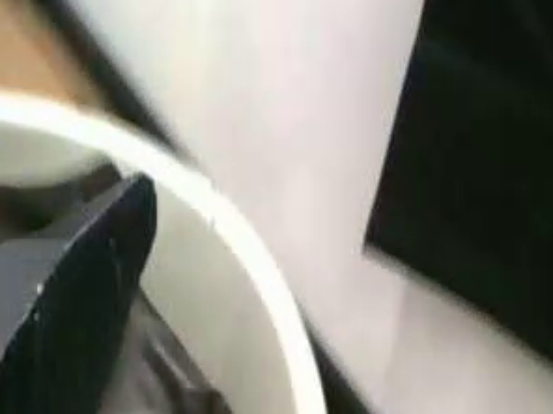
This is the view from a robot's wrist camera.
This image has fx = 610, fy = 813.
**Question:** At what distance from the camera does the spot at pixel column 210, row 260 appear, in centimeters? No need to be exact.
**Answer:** Approximately 28 cm.

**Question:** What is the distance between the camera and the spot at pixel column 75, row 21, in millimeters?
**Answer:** Approximately 780 mm.

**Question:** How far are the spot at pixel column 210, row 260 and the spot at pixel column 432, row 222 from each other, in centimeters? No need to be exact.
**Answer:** Approximately 14 cm.

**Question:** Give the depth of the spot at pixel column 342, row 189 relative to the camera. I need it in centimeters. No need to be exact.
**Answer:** Approximately 47 cm.

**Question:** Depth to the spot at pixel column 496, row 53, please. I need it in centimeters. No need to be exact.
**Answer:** Approximately 31 cm.

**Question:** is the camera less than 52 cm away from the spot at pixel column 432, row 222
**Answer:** Yes.

